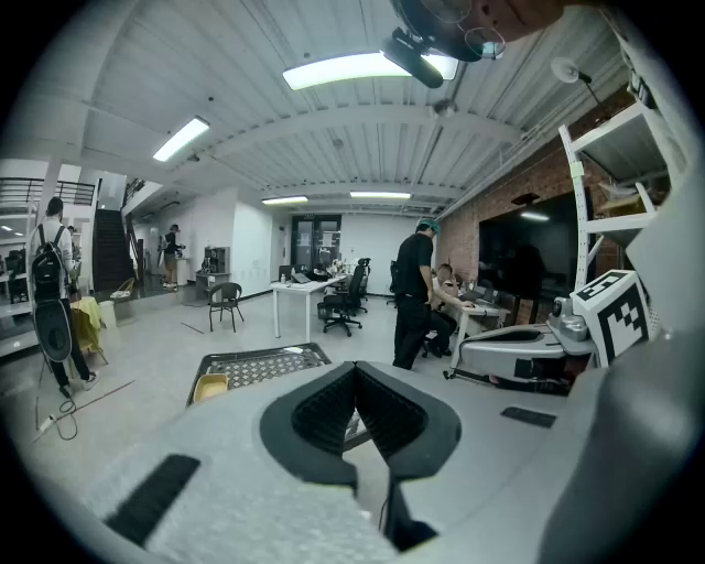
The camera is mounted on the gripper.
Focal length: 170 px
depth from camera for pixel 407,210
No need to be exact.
449 cm

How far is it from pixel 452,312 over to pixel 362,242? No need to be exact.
321 cm

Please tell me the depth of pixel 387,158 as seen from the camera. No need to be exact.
238 cm

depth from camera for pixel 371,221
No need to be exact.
496 cm

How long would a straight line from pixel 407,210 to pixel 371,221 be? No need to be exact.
111 cm

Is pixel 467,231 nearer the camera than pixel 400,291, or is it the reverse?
pixel 400,291

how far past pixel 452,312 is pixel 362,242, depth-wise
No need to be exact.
215 cm

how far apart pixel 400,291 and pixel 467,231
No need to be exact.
244 cm

